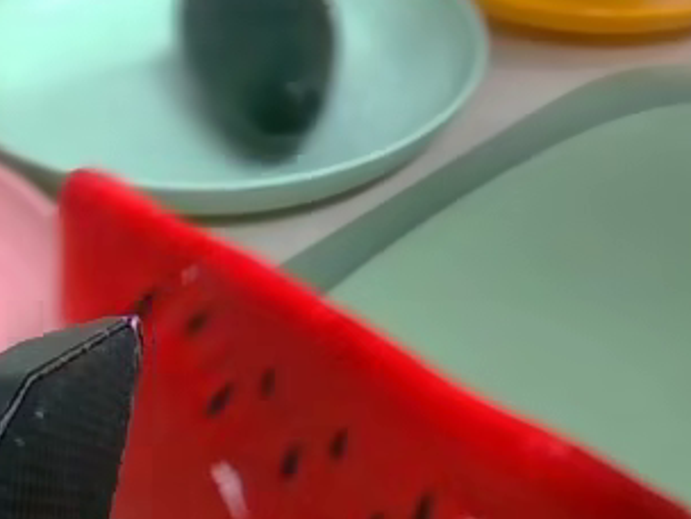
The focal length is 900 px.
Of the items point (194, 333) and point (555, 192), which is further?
point (555, 192)

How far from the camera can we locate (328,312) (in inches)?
5.52

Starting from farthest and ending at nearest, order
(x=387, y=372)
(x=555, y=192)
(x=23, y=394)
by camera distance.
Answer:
(x=555, y=192)
(x=387, y=372)
(x=23, y=394)

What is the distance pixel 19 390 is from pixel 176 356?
8.1cm

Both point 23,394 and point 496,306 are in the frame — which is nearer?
point 23,394

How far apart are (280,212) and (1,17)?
160 mm

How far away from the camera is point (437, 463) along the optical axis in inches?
5.12

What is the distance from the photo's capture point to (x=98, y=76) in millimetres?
334

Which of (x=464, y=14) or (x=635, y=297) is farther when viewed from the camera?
(x=464, y=14)

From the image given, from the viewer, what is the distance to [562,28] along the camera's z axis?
0.366 meters

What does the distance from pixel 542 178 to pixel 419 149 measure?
41 millimetres

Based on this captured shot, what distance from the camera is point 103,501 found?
0.088 m

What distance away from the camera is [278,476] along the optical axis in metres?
0.147

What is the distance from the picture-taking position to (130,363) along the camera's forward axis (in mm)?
98

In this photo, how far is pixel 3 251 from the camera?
252 mm

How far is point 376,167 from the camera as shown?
28.2 centimetres

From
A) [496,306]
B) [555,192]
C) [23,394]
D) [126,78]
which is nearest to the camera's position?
[23,394]

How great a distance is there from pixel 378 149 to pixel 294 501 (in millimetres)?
172

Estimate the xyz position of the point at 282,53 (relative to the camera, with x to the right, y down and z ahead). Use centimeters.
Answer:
(-2.0, -6.7, 29.4)

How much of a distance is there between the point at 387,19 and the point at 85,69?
12.1 centimetres

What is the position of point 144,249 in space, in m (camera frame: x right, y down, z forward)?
(-0.035, -0.002, 0.157)

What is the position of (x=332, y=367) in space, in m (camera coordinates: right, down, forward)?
(-0.002, 0.017, 0.138)

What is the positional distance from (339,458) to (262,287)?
0.029 meters
